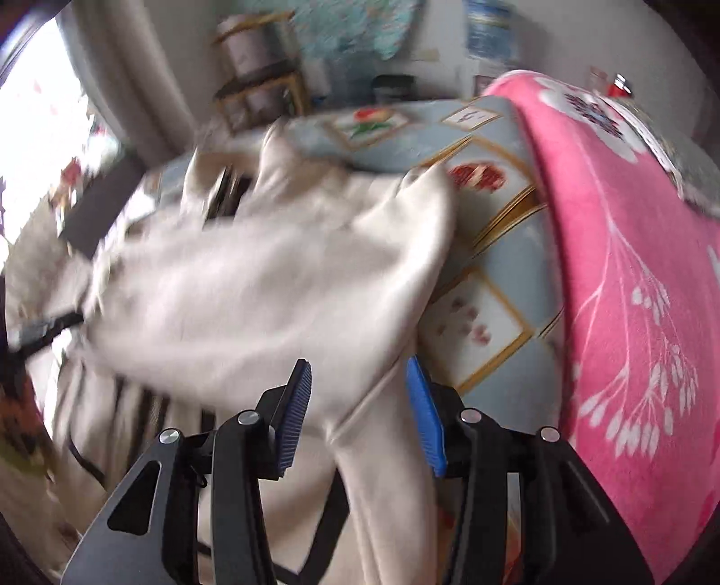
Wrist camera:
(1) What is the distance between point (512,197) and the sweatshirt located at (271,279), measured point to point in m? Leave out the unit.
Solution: 0.214
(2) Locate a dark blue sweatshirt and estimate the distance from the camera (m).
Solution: Not in frame
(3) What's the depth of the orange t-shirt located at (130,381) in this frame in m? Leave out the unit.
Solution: Not in this picture
